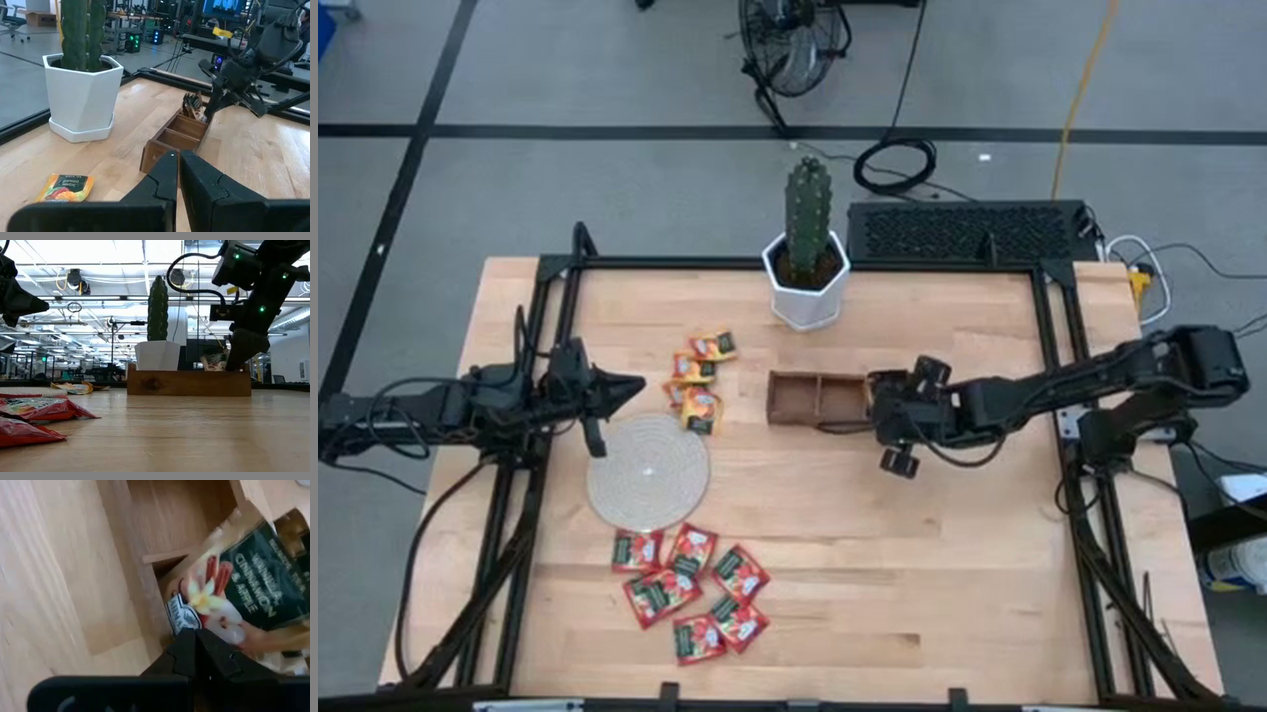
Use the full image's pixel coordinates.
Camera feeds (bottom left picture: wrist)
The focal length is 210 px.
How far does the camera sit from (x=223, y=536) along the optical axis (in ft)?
0.32

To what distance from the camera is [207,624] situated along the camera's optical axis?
10.1cm

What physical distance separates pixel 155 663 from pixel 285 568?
66mm

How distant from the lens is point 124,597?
0.15 m

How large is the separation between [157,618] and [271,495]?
0.585ft

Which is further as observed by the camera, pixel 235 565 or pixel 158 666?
pixel 235 565

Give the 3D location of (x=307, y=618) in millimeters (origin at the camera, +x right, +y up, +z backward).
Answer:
(63, -9, -81)

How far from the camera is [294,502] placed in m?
0.20

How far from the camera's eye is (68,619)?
0.14 meters

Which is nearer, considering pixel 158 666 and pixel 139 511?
pixel 158 666

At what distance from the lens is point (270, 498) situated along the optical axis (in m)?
0.19

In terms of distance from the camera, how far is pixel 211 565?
3.89 inches

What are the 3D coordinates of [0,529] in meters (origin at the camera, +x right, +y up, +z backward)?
(-0.097, 0.042, -0.141)

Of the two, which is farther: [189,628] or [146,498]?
[146,498]

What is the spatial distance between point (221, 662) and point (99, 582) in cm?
10.7

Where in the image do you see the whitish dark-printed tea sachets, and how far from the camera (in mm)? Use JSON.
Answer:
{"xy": [260, 585], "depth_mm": 88}

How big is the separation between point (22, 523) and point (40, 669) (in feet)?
0.31

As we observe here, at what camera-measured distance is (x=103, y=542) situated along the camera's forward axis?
0.15m
